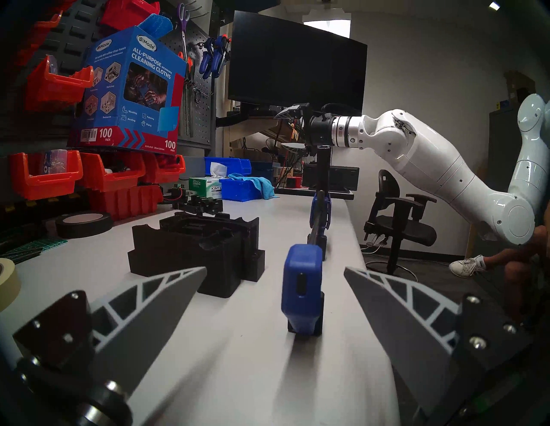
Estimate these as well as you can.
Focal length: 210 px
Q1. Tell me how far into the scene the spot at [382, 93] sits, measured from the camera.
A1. 224.6 centimeters

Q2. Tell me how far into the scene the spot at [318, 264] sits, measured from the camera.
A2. 11.1 centimeters

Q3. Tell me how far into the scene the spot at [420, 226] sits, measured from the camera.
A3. 150.1 centimeters

